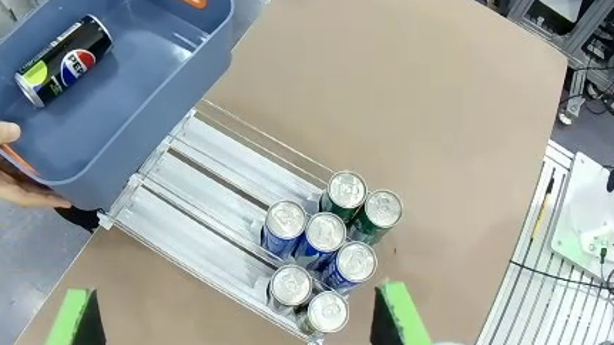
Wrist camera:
<question>The dark can at (x=83, y=46) — how long is it?</question>
<answer>11.9 centimetres or so.</answer>
